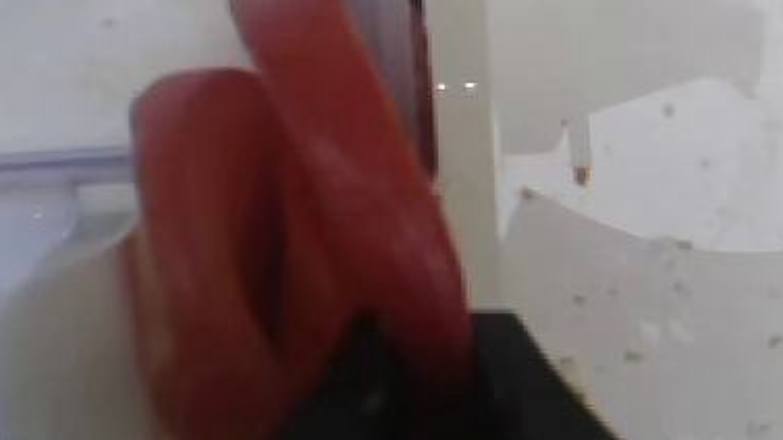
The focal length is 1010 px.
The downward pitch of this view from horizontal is 66 deg.
